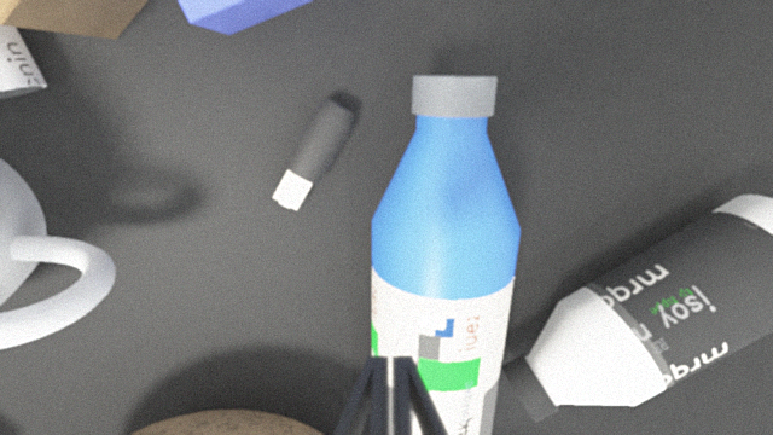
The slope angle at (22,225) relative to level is 80°.
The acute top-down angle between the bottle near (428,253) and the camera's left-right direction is 89°.
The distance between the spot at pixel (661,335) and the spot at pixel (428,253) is 116mm.
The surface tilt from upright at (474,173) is 62°.
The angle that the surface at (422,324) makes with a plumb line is 64°.
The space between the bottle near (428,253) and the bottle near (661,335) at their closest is 8mm.
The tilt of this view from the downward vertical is 22°.
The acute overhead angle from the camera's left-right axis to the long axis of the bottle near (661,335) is 33°.
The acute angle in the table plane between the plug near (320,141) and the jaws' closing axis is 57°.
